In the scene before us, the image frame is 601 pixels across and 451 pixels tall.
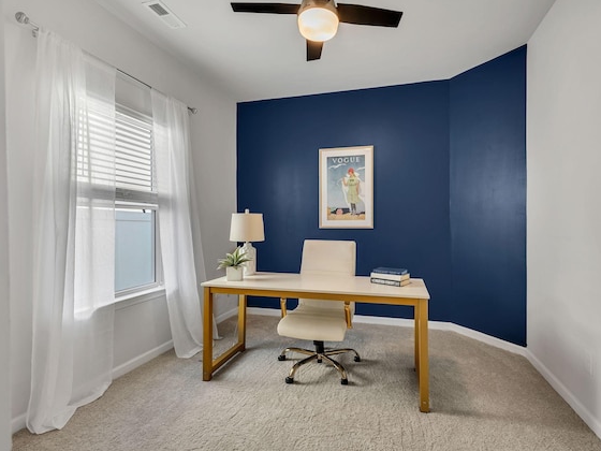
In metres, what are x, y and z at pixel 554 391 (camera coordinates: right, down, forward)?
(1.79, 1.17, 2.14)

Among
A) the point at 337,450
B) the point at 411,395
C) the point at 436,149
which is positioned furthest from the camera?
the point at 436,149

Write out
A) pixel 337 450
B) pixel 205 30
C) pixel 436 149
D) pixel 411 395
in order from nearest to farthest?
pixel 337 450
pixel 411 395
pixel 205 30
pixel 436 149

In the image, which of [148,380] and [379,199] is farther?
[379,199]

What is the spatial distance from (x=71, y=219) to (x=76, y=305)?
57cm

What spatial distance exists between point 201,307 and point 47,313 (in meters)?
1.51

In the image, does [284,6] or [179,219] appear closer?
[284,6]

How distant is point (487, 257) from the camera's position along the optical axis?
3060 millimetres

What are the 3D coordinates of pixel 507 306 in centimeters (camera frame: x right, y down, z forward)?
(195, 76, 288)

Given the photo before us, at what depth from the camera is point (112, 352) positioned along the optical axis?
234cm

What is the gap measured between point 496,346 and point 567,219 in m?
1.48

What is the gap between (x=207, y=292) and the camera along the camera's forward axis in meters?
2.44

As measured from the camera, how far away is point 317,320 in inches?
95.2

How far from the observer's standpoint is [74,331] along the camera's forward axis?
2088mm

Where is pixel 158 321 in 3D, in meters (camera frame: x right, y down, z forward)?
(-1.29, 0.87, 2.92)

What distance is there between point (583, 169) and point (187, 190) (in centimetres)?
306

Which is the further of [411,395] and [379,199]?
[379,199]

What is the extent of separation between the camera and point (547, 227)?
2.34 metres

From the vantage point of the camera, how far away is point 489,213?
9.99ft

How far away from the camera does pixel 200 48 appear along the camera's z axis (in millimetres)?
2920

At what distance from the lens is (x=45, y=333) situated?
1.95 metres

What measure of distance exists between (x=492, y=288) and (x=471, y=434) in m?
1.67

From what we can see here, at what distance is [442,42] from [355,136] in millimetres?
1323
